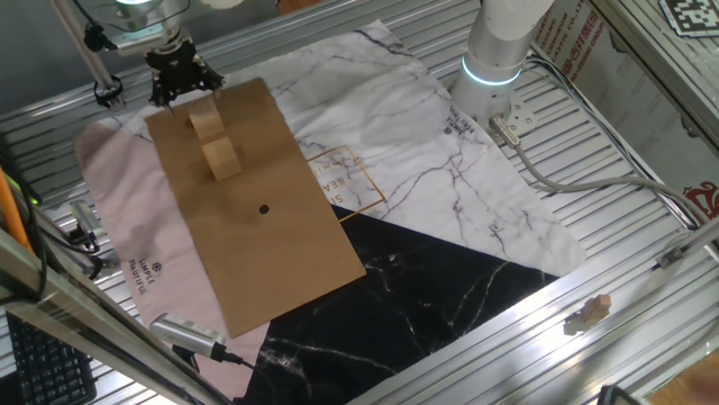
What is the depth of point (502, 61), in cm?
102.2
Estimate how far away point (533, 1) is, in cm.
88.7
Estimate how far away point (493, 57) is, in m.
1.019
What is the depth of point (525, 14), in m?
0.913
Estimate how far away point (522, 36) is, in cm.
96.8
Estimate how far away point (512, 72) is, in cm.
106.2
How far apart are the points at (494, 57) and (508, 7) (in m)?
0.125
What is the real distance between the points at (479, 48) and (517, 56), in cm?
7.6
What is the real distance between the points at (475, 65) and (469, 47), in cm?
3.9
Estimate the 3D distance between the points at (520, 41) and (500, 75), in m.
0.095
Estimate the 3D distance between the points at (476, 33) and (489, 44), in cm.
3.6
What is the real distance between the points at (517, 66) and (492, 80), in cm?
5.4
